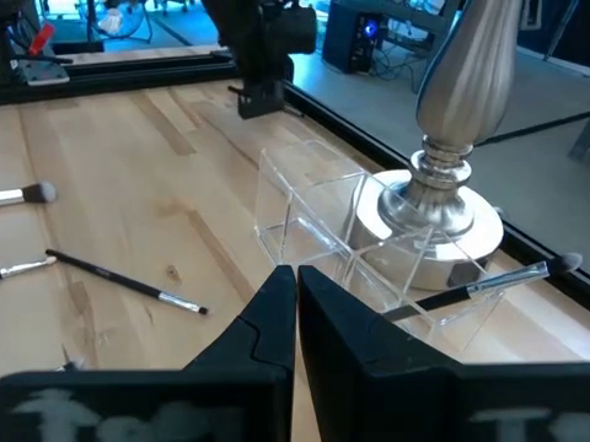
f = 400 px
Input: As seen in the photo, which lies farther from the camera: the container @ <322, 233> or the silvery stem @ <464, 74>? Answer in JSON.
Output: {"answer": "container"}
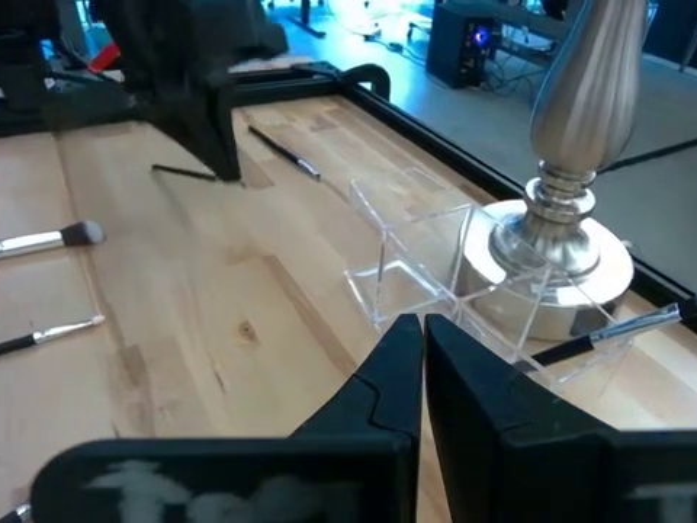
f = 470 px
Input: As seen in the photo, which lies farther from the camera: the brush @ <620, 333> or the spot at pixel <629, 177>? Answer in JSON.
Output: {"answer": "spot at pixel <629, 177>"}
